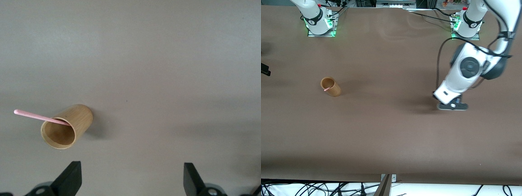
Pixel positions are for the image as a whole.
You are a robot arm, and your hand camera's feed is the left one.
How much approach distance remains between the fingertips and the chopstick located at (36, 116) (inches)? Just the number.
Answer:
7.2
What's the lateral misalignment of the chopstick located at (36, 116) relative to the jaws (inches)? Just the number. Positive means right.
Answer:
-8.0
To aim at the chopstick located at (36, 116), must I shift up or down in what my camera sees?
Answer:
up
